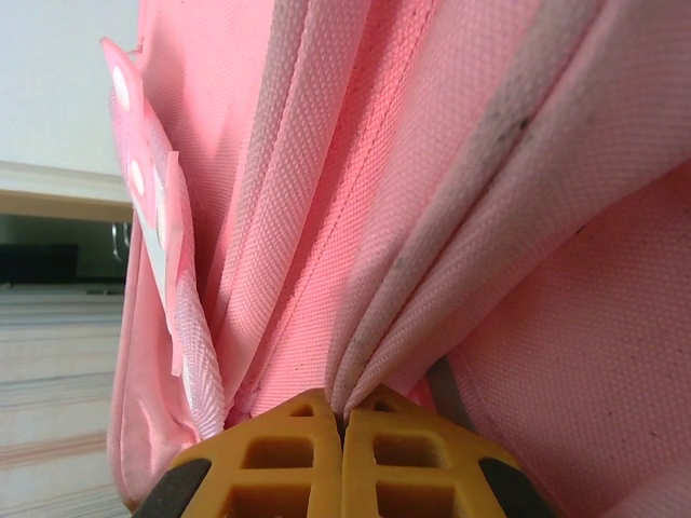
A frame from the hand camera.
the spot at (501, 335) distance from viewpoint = 87 millimeters.
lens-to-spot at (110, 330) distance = 784 millimeters.
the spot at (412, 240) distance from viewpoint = 69 millimeters.
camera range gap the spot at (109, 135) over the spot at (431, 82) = 458 millimeters.
